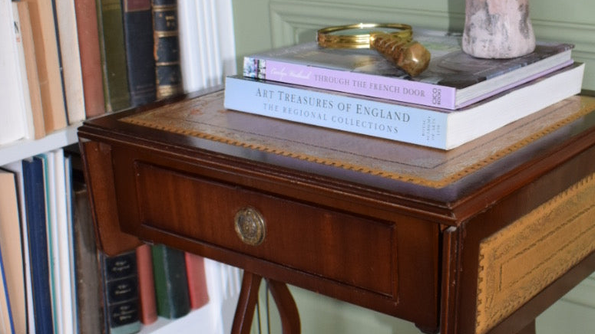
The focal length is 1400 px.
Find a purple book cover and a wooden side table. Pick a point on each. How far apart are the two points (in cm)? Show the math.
Purple book cover: at (394, 83), depth ≈ 129.4 cm
Wooden side table: at (392, 265), depth ≈ 122.2 cm
Offset in the image plane ≈ 16.4 cm
Depth offset = 129.4 − 122.2 = 7.2 cm
Distance = √(offset in the image plane² + depth offset²) = √(16.4² + 7.2²) = 17.9 cm
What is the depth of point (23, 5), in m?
1.625
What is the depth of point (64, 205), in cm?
171.9
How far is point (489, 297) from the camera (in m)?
1.227
